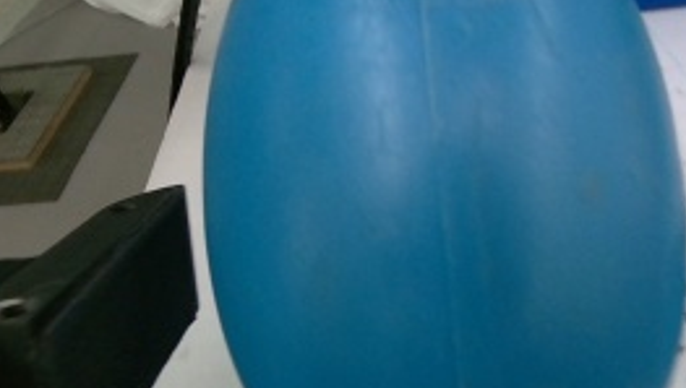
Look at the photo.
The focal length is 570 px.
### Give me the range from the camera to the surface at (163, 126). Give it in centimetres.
145.6

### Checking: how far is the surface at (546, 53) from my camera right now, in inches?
1.8

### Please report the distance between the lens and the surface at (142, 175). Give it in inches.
52.7

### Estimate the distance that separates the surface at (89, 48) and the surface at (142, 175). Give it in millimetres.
690

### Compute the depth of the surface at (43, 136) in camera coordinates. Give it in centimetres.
146.9

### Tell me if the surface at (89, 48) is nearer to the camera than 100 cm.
no

